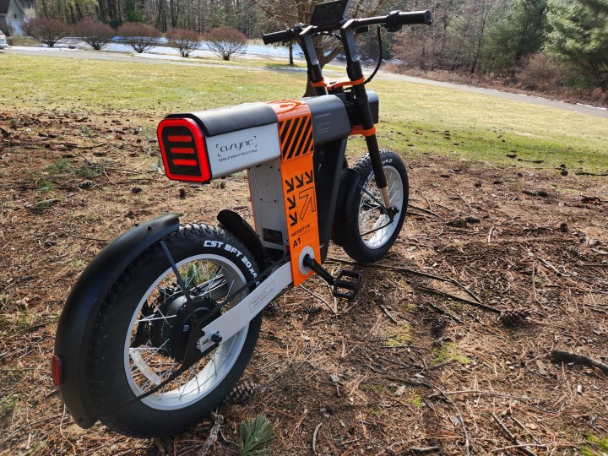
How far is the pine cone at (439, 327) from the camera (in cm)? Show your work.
Edges: (442, 317), (433, 336)
True size ≈ 13.3 cm
Apparent size = √((442 − 433)² + (336 − 317)²) = 21 px
Focal length ≈ 420 px
Distance = focal length × true size ÷ apparent size = 420 × 13.3 ÷ 21 = 266.0 cm
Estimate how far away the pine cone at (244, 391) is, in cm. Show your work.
Edges: (228, 404), (255, 382)
True size ≈ 16.1 cm
Apparent size = √((255 − 228)² + (404 − 382)²) = 35 px
Distance = focal length × true size ÷ apparent size = 420 × 16.1 ÷ 35 = 193.2 cm
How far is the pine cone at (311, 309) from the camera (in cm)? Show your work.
Edges: (302, 310), (321, 308)
True size ≈ 12.4 cm
Apparent size = √((321 − 302)² + (310 − 308)²) = 19 px
Distance = focal length × true size ÷ apparent size = 420 × 12.4 ÷ 19 = 274.1 cm
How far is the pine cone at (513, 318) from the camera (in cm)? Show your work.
Edges: (498, 319), (531, 315)
True size ≈ 20.4 cm
Apparent size = √((531 − 498)² + (319 − 315)²) = 33 px
Distance = focal length × true size ÷ apparent size = 420 × 20.4 ÷ 33 = 259.6 cm
